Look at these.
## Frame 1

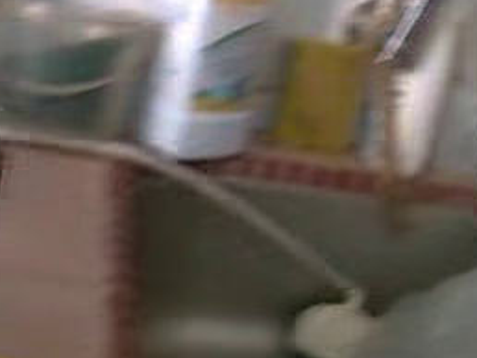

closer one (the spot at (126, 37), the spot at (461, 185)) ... the spot at (126, 37)
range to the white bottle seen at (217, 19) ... 0.507 m
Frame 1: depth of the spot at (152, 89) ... 0.539 m
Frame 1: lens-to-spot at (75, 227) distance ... 0.422 m
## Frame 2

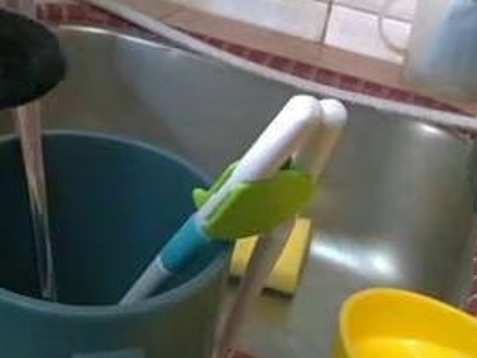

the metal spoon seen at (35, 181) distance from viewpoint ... 0.224 m
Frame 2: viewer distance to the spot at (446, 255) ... 0.523 m
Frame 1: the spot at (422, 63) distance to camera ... 0.581 m
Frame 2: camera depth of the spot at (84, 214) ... 0.239 m
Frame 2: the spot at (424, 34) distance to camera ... 0.568 m
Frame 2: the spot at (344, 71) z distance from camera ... 0.604 m
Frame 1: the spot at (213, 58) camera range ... 0.520 m
